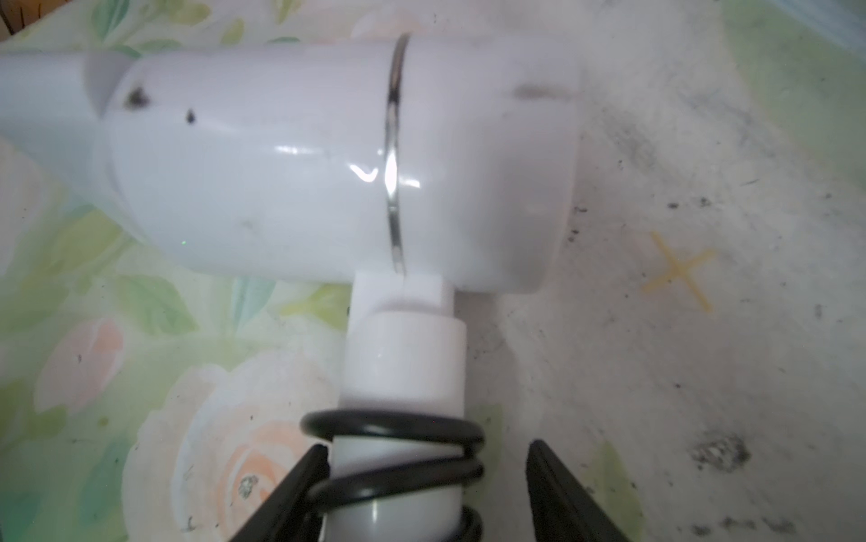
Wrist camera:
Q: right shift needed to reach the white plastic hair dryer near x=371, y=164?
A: No
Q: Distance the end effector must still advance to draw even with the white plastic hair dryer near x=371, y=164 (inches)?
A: 0.3 inches
